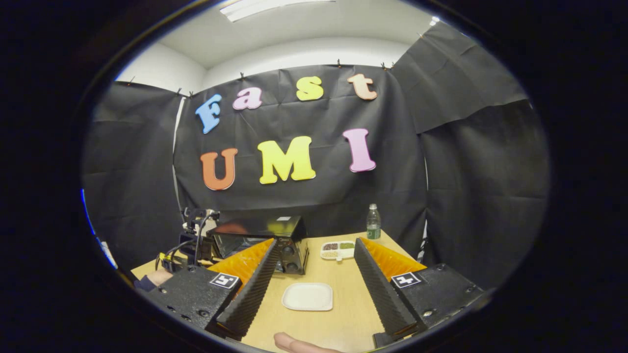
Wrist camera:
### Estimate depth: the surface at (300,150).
951 mm.

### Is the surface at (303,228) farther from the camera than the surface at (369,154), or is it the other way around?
The surface at (369,154).

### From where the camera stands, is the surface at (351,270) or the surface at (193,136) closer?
The surface at (351,270).

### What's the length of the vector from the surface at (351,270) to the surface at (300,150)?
785 mm.

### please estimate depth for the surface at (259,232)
472 mm.

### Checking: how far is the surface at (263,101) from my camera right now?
949 mm.

